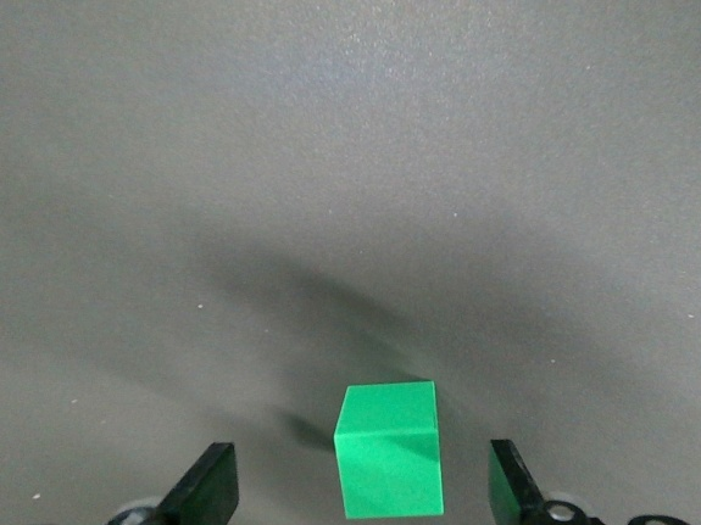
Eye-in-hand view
(1) Quick one: gripper-relative move to the green cube, all three components?
Solution: Right 0.4 inches, up 0.4 inches, back 0.1 inches
